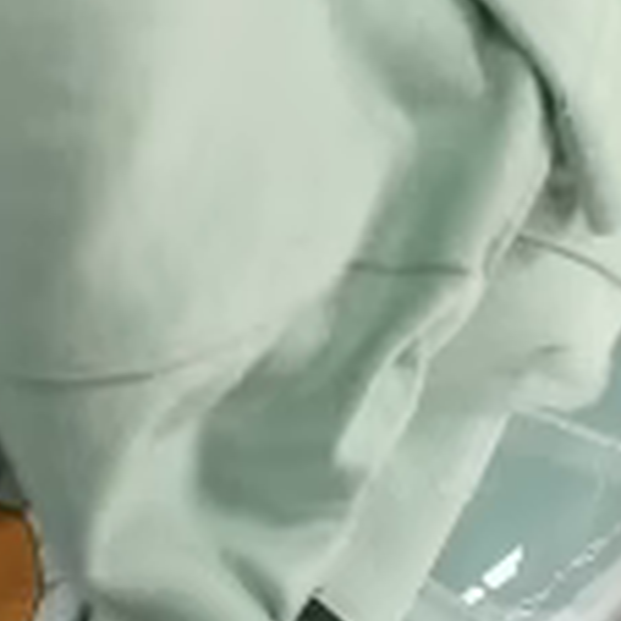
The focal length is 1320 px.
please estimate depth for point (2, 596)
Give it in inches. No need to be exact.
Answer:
Approx. 6 in.
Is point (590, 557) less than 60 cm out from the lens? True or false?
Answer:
True.
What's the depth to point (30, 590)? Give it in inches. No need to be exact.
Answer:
Approx. 7 in.
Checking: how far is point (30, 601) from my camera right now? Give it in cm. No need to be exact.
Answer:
Approx. 17 cm.
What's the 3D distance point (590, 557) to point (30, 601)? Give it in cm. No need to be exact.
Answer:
Approx. 24 cm.
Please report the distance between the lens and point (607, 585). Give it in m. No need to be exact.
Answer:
Approx. 0.40 m.
